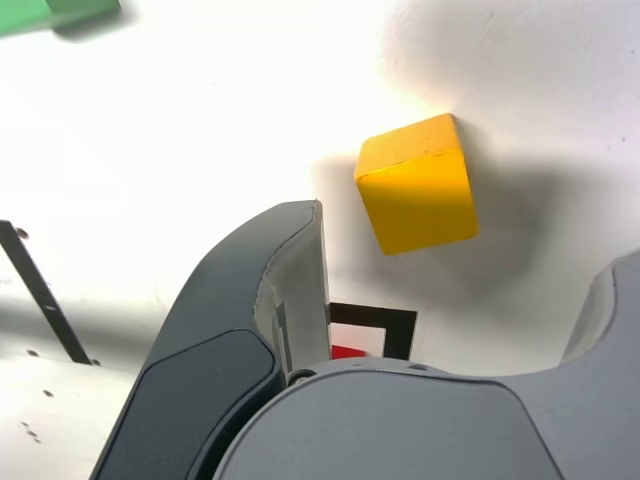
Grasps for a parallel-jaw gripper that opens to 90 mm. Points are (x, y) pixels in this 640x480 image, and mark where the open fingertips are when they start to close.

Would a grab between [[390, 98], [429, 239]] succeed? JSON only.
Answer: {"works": true}

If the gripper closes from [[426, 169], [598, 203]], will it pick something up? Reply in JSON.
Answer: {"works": false, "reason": "finger_hits_object"}

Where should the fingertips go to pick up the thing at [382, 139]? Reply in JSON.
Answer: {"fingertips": [[350, 192], [490, 154]]}

